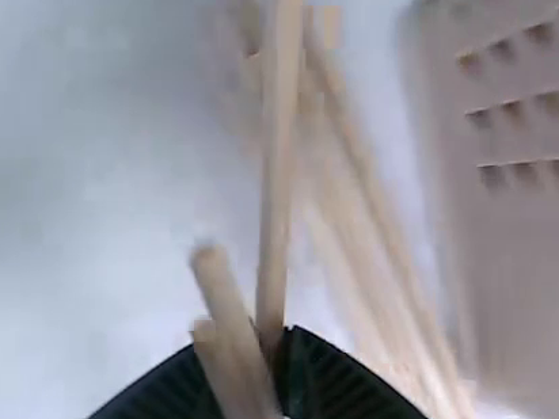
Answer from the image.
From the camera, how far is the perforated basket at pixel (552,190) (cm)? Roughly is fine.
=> 15 centimetres
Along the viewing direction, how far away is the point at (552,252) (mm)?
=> 150 millimetres
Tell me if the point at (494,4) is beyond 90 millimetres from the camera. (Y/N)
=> Y
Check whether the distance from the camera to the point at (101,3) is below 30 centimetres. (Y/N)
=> Y
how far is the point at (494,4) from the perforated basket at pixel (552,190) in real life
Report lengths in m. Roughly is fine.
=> 0.05 metres
